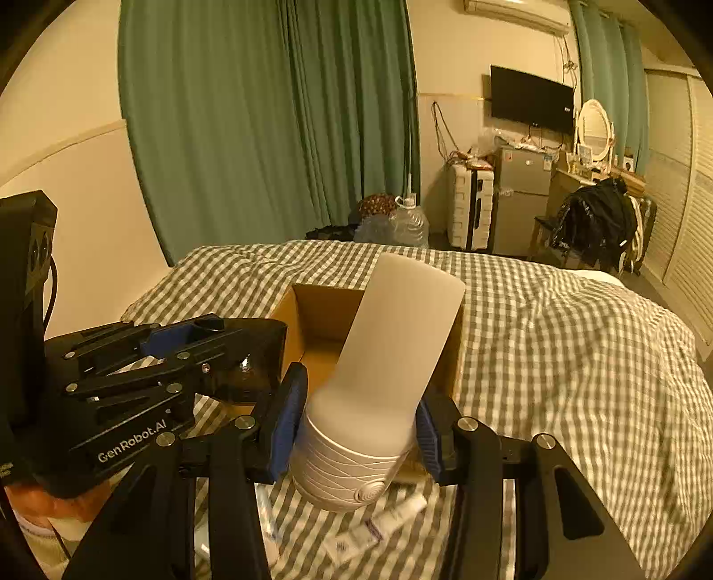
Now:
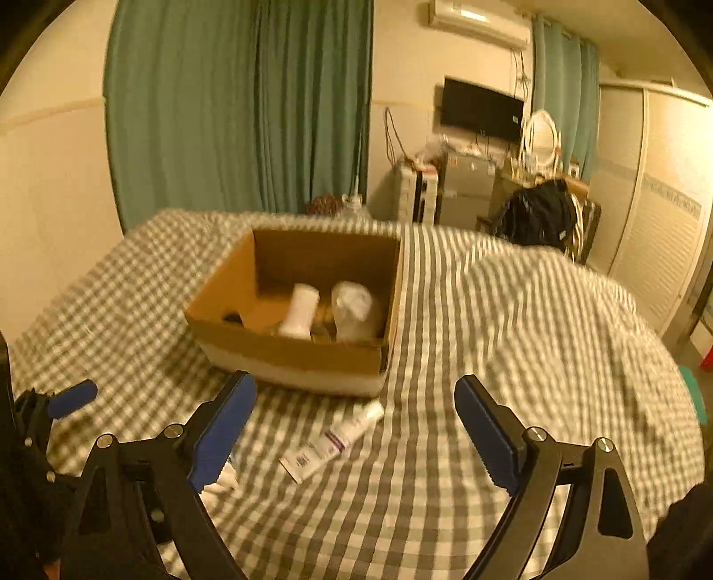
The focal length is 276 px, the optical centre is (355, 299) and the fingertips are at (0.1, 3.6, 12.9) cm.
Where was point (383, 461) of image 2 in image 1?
[417, 557]
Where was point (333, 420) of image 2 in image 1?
[376, 507]
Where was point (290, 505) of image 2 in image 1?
out of view
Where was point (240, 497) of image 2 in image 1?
[282, 569]
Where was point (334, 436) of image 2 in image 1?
[373, 527]
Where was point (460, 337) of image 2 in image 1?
[517, 415]
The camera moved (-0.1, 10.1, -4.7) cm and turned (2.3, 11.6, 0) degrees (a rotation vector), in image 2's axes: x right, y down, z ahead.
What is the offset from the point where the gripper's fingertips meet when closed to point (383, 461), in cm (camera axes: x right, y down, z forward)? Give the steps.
In image 1: (417, 557)
Lens distortion: too large to triangulate
Depth by eye ~ 20.4 cm
Right of the camera ~ 2.3 cm
Down from the camera ~ 13.8 cm
Offset = (right, down, depth) - fingertips = (2.3, 13.8, 20.4) - (0.1, 3.6, 12.9) = (2.2, 10.2, 7.5) cm
Between the fingers? no
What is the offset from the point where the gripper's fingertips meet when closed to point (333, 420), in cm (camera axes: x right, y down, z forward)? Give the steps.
In image 1: (376, 507)
Lens distortion: too large to triangulate
Depth by eye ~ 26.7 cm
Right of the camera ~ -2.3 cm
Down from the camera ~ 12.7 cm
Offset = (right, down, depth) - fingertips = (-2.3, 12.7, 26.7) - (0.1, 3.6, 12.9) = (-2.4, 9.1, 13.8) cm
Between the fingers? no
